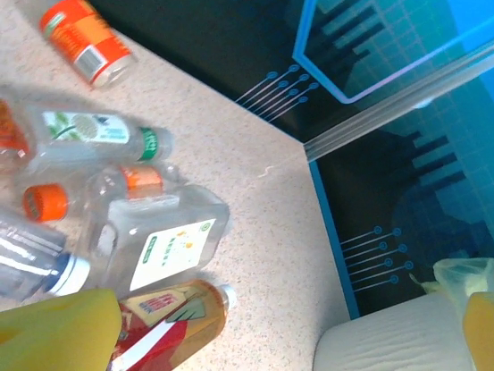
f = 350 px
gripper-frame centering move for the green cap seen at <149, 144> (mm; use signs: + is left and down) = 157, 65
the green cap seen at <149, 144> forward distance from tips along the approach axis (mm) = 288
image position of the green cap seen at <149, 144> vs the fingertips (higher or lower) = higher
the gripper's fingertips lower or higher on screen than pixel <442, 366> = higher
